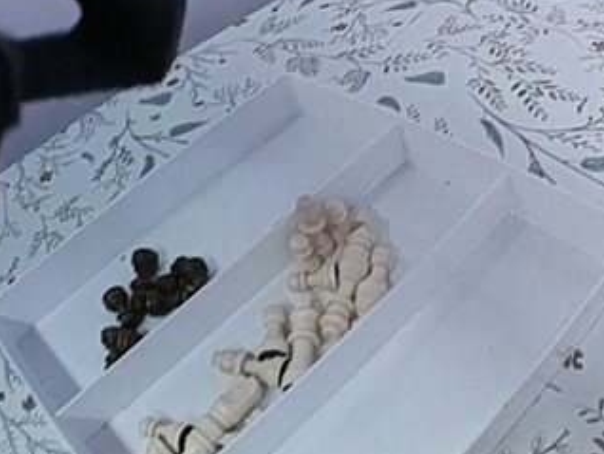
camera distance: point x=561, y=221 less than point x=530, y=396? Return a boolean.
false
I want to know how far point x=454, y=162 is from the camera. Answer in centimeters.
37.3 centimetres
Need the farther of point x=373, y=94 and point x=69, y=38 from the camera.
point x=373, y=94
What's the camera's distance to point x=509, y=247 (centimeters)?
34.3 centimetres
From this vantage point, how far off is point x=95, y=304 (centimeters)?
38.4 centimetres
